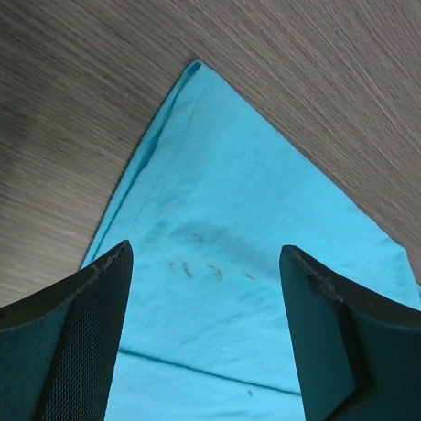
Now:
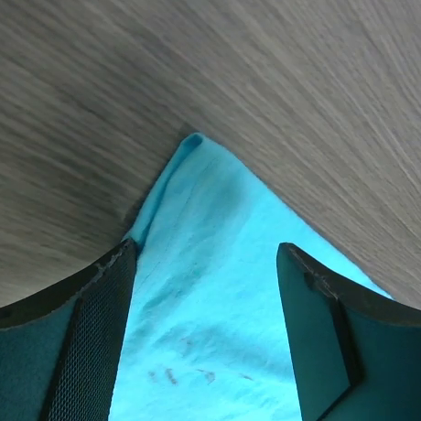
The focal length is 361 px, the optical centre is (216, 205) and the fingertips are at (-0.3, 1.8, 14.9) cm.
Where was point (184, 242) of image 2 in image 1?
[190, 151]
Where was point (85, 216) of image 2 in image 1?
[120, 121]
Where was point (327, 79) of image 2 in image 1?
[304, 21]
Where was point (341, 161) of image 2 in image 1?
[322, 93]
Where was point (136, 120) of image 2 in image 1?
[156, 48]
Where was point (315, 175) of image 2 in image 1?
[299, 103]
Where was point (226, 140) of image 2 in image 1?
[224, 68]
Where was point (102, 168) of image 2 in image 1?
[133, 84]
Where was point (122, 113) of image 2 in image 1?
[146, 42]
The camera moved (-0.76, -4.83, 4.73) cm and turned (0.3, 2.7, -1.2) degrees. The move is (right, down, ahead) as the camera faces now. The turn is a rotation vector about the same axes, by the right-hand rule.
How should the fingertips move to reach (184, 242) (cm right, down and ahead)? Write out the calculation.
In image 1: (190, 151)
Lens distortion: small
Corrected for the turn = (190, 151) rotated by (-0.3, -2.7, 1.2) degrees = (174, 152)
Disparity in y = 152 - 242 = -90 px
Pixels from centre = 152 - 205 = -53 px
Depth = (focal length * move down - pixels from centre * move ahead) / disparity = (361 * (-4.83) - (-53) * 4.73) / (-90) = (-1743.63 - (-250.69)) / (-90) = -1492.94 / (-90) = 16.6 cm
Right of the camera = (x - centre x) * depth / focal length = (184 - 216) * 16.6 / 361 = -1.5 cm
Down from the camera = (y - centre y) * depth / focal length = (242 - 205) * 16.6 / 361 = 1.7 cm
Offset = (right, down, depth) - fingertips = (-1.5, 1.7, 16.6) - (-0.3, 1.8, 14.9) = (-1.2, -0.1, 1.7) cm
Between the fingers? maybe
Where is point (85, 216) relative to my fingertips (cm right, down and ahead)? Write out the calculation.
In image 1: (120, 121)
Lens distortion: small
Corrected for the turn = (120, 121) rotated by (-0.3, -2.7, 1.2) degrees = (103, 120)
Disparity in y = 120 - 216 = -96 px
Pixels from centre = 120 - 205 = -85 px
Depth = (focal length * move down - pixels from centre * move ahead) / disparity = (361 * (-4.83) - (-85) * 4.73) / (-96) = (-1743.63 - (-402.05)) / (-96) = -1341.58 / (-96) = 14.0 cm
Right of the camera = (x - centre x) * depth / focal length = (85 - 216) * 14.0 / 361 = -5.1 cm
Down from the camera = (y - centre y) * depth / focal length = (216 - 205) * 14.0 / 361 = 0.4 cm
Offset = (right, down, depth) - fingertips = (-5.1, 0.4, 14.0) - (-0.3, 1.8, 14.9) = (-4.8, -1.4, -0.9) cm
Between the fingers? maybe
